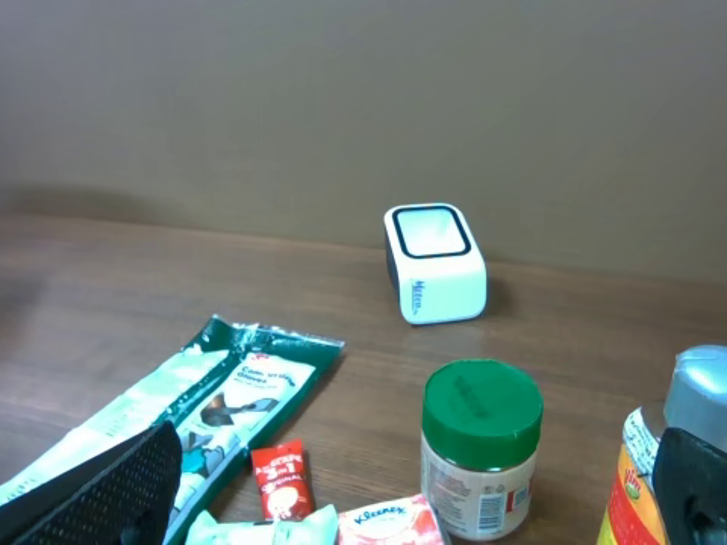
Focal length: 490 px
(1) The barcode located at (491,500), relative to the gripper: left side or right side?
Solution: Right.
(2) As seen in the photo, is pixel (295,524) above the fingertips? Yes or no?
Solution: No.
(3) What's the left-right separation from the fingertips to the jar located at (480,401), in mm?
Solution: I'd say 33 millimeters right.
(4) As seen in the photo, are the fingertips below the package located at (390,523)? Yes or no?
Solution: No.
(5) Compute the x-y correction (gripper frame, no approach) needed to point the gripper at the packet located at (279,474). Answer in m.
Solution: In gripper coordinates, pointing the fingers straight at the packet located at (279,474) calls for a shift of 0.09 meters left and 0.17 meters down.
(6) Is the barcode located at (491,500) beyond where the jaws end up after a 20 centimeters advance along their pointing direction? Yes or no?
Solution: No
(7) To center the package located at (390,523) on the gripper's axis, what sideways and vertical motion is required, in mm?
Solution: Aligning the claw with the package located at (390,523) in gripper coordinates takes 15 millimeters left and 157 millimeters down.
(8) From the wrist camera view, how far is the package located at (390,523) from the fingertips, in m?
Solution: Something like 0.19 meters.
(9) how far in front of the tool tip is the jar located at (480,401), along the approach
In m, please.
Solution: Approximately 0.14 meters.
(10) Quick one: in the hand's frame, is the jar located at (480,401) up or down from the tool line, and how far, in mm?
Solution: The up/down move of the end effector in its own frame that lines it up with the jar located at (480,401) is 104 millimeters down.
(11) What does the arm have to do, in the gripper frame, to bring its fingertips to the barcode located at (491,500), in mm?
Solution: It's 39 millimeters right, 149 millimeters down and 115 millimeters forward.
